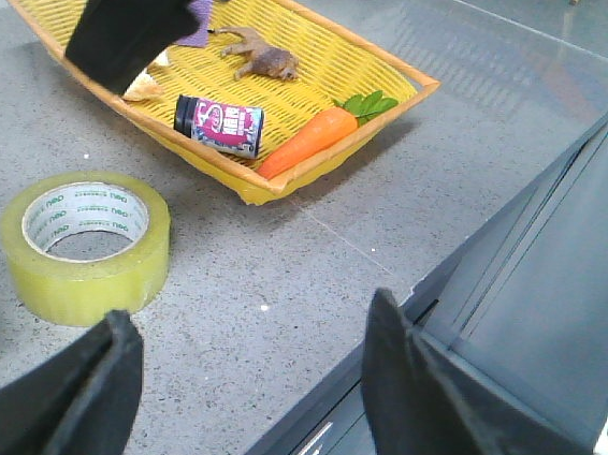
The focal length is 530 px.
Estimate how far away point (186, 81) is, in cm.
59.8
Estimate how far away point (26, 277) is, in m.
0.33
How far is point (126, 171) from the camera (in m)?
0.48
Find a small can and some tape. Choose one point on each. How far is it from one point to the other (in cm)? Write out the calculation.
Small can: at (229, 128), depth ≈ 47.1 cm
Tape: at (67, 291), depth ≈ 33.1 cm
Offset across the image ≈ 15.9 cm
Depth offset = 47.1 − 33.1 = 14.0 cm
Distance = √(offset across the image² + depth offset²) = √(15.9² + 14.0²) = 21.2 cm
